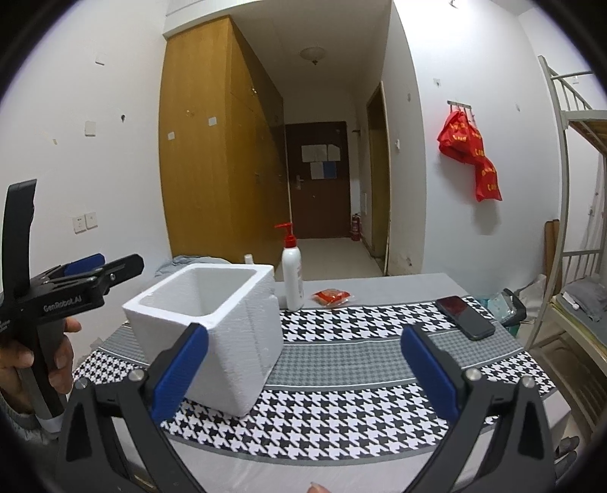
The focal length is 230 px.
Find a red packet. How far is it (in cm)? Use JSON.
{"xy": [333, 297], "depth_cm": 53.9}
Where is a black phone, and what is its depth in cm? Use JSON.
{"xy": [465, 317], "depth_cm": 40.6}
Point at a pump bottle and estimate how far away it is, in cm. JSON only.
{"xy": [292, 279], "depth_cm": 50.7}
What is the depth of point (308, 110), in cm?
342.2
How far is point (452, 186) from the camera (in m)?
1.214
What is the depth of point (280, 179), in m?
3.257
